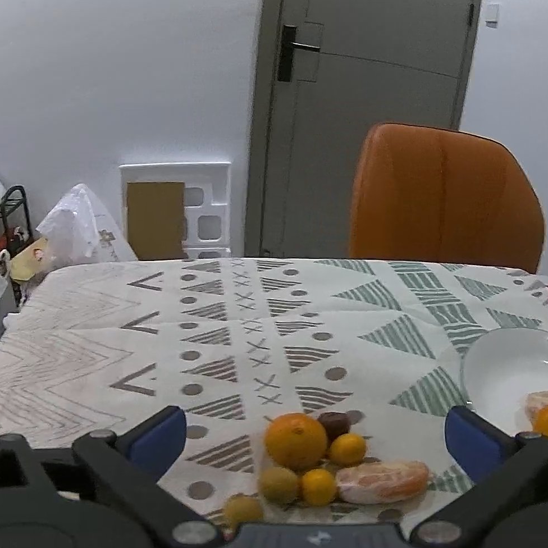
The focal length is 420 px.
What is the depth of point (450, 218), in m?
0.85
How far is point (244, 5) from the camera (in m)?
1.25
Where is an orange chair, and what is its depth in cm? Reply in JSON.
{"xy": [446, 201], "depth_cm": 83.9}
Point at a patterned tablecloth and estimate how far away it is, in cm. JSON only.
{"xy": [70, 330], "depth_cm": 37.7}
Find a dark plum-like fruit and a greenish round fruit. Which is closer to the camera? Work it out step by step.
Dark plum-like fruit: at (335, 424), depth ~ 30.6 cm
Greenish round fruit: at (279, 484), depth ~ 25.7 cm
Compare the depths: 25.7 < 30.6
Closer to the camera: greenish round fruit
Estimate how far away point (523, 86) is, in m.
1.20
